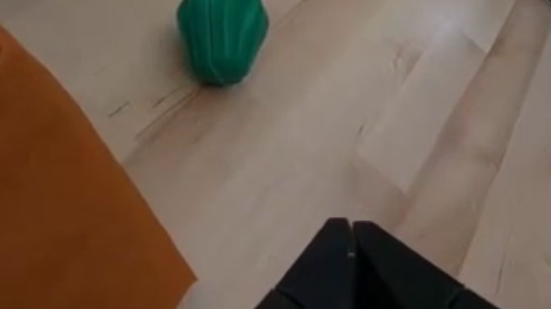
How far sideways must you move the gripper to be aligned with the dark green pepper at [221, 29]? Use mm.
left: 53
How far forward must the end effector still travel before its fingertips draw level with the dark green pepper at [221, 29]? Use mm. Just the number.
200
